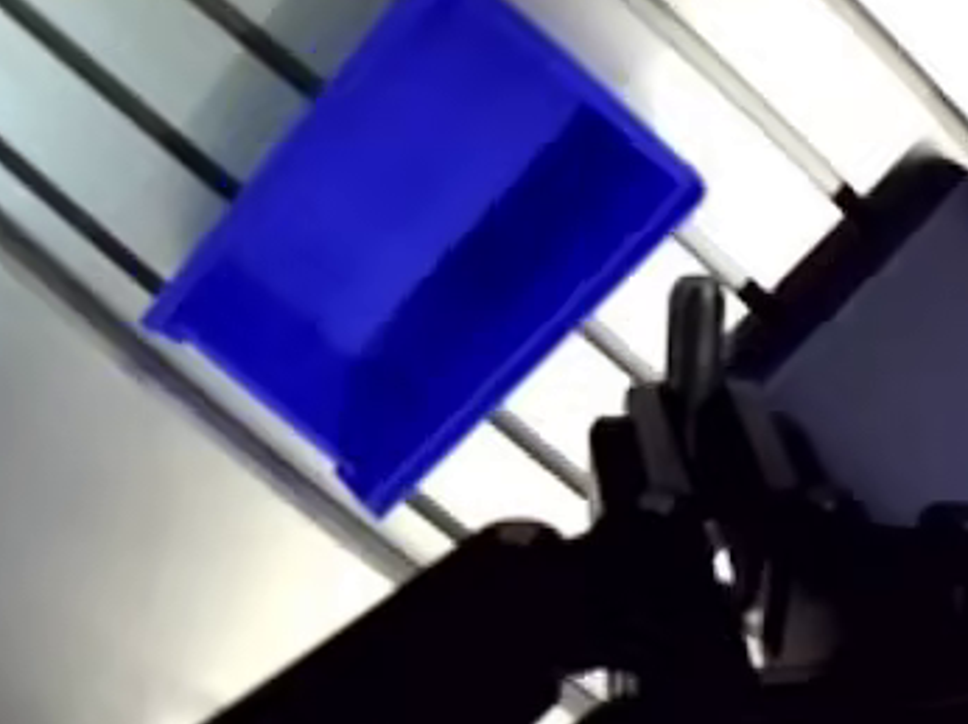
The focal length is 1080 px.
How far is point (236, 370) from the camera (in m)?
0.369
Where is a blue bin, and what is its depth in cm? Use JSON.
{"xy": [465, 194], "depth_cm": 38.1}
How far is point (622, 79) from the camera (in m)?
0.366
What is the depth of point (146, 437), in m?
0.409
